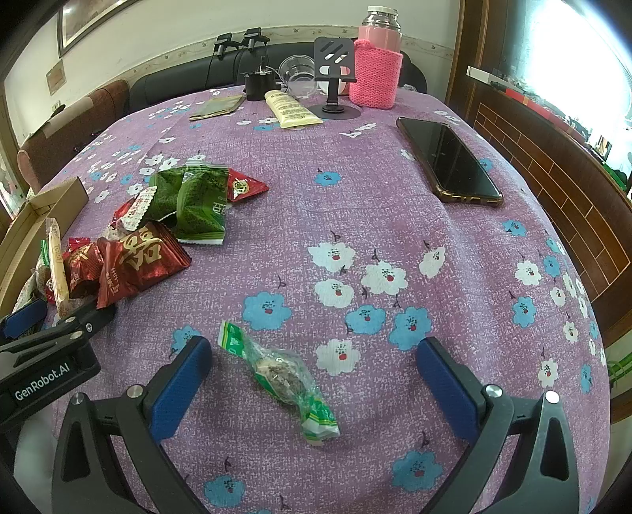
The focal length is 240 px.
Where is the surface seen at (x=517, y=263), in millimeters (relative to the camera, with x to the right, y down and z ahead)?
(149, -3, 133)

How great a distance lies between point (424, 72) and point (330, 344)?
173.6cm

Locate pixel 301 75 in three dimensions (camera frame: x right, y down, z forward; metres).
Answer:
(-0.024, -0.343, 0.334)

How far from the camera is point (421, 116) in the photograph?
29.2 centimetres

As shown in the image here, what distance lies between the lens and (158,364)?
102mm

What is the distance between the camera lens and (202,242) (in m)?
0.15

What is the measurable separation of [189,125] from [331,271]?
1.160 feet

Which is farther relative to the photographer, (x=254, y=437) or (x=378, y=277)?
(x=378, y=277)

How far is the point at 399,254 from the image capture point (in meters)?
0.14

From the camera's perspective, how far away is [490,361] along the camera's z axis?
9.7cm

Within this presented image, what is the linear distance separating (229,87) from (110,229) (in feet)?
1.59

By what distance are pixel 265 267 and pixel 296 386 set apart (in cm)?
7.4

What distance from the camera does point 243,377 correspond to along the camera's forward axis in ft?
0.34

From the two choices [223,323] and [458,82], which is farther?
[458,82]

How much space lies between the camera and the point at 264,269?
0.455ft

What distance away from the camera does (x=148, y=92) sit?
3.055ft

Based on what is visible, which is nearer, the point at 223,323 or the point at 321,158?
the point at 223,323
